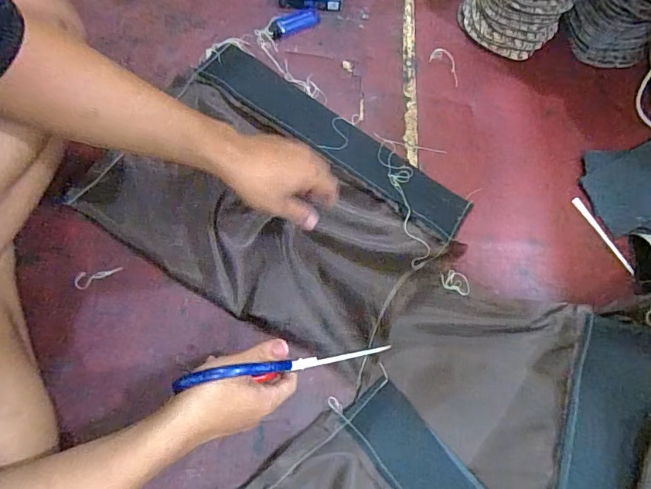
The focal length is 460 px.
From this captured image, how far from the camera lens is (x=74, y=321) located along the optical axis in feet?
1.726

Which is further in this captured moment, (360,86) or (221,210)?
(360,86)

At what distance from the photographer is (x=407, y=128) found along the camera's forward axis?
64.7 cm

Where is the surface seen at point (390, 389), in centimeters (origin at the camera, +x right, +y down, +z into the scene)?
(7.6, 17.0, 53.5)

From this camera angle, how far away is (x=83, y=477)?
346 millimetres

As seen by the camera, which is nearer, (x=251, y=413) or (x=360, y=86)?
(x=251, y=413)

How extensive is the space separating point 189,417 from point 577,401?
0.433 metres

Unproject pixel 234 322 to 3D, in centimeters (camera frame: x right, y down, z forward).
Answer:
(-10.9, 9.3, 54.6)

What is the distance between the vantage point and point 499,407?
1.753 ft

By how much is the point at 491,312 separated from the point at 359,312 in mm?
168

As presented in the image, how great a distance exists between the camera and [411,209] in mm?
588

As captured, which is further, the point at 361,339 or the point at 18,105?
the point at 361,339

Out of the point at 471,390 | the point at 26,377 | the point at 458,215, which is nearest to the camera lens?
the point at 26,377

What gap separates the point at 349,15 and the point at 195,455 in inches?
25.11

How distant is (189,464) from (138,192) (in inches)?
12.94

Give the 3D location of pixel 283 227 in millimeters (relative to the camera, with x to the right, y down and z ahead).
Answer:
(-52, -21, 561)

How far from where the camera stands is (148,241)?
0.562 meters

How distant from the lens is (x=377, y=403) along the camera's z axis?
0.530m

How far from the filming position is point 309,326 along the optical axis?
1.733 ft

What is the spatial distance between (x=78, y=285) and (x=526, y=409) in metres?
0.546

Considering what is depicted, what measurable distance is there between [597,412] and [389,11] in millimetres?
623

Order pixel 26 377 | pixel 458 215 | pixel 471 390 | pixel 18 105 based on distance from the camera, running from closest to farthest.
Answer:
1. pixel 18 105
2. pixel 26 377
3. pixel 471 390
4. pixel 458 215

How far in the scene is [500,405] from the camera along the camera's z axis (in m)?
0.535
